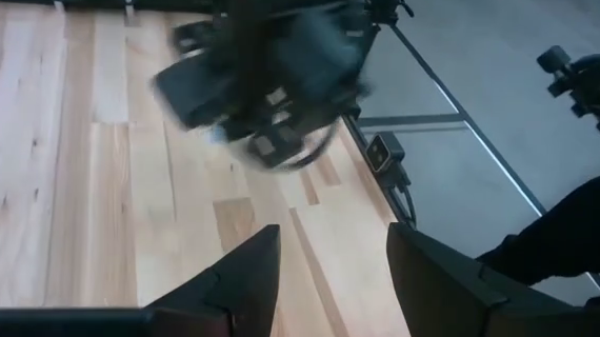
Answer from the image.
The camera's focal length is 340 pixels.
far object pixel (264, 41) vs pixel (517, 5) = pixel (517, 5)
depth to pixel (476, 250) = 149.0 cm
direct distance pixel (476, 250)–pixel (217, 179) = 142.6 cm
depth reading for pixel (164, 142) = 45.6 cm
